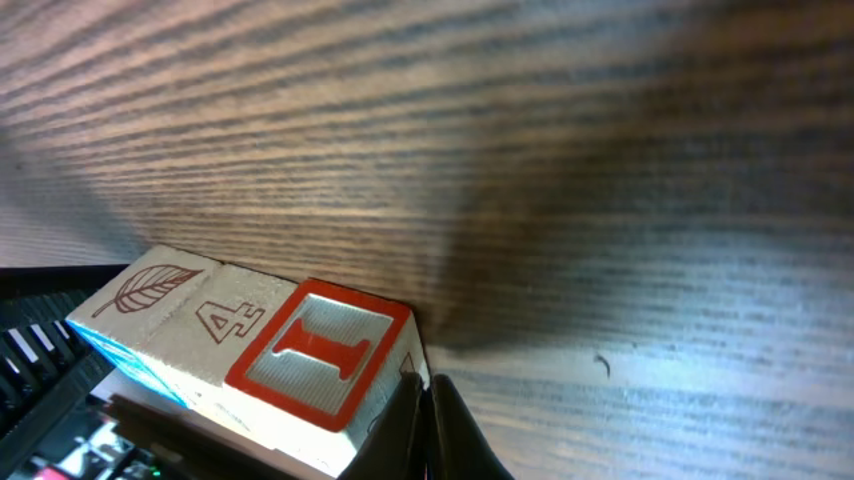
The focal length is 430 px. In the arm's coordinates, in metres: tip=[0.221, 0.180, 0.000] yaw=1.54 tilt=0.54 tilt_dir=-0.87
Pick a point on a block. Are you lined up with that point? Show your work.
Block: pixel (312, 378)
Where the gripper would land: (442, 355)
Offset right in the image ≈ -0.018 m
Offset up in the image ≈ 0.013 m, ignoring height (the point only appears below the landing spot because of the viewpoint)
Image right, in the arm's axes = (cos(yaw), sin(yaw)) = (cos(1.54), sin(1.54)) = (0.031, 1.000)
Image up, in the arm's axes = (-sin(yaw), cos(yaw)) = (-1.000, 0.031)
Move = offset right · image right + offset up · image up = -0.018 · (0.031, 1.000) + 0.013 · (-1.000, 0.031) = (-0.014, -0.018) m
New position = tip + move = (0.221, 0.180) + (-0.014, -0.018) = (0.207, 0.162) m
Distance to move = √((-0.014)² + (-0.018)²) = 0.023 m
Lined up (within 0.02 m)? 0.023 ≥ 0.02, so no
